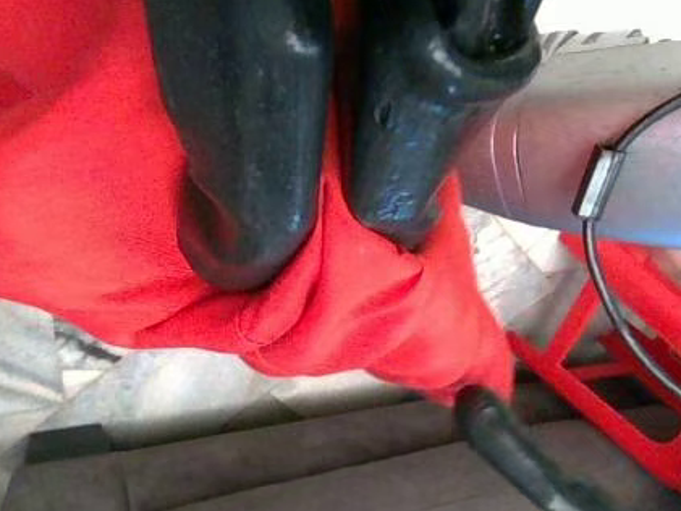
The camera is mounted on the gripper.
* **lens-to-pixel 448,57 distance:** 6 cm
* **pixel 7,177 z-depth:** 10 cm
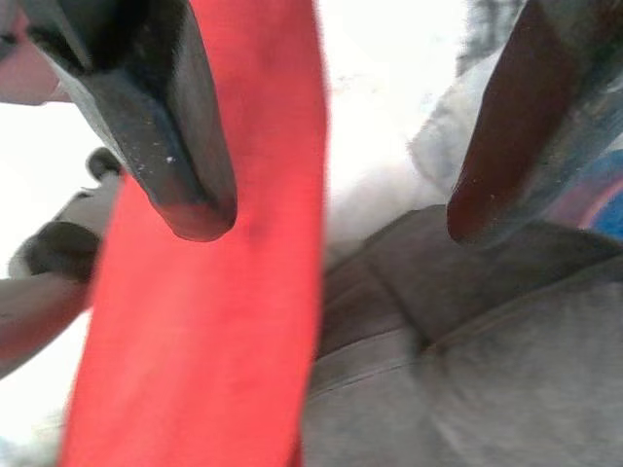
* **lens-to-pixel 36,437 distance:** 86 cm
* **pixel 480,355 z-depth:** 33 cm
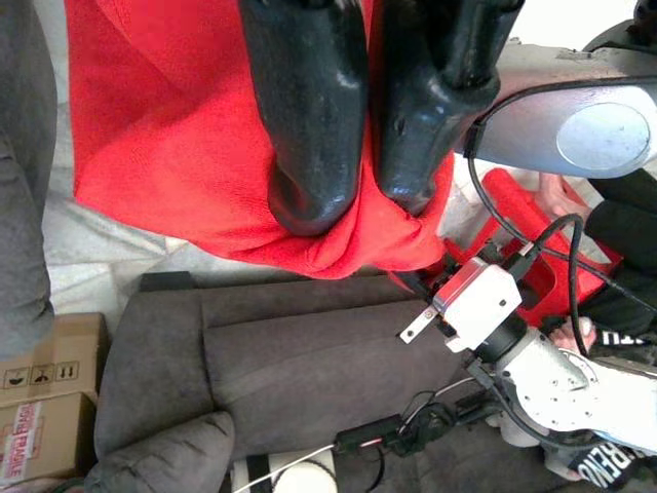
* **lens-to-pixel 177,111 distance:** 10 cm
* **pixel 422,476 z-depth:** 125 cm
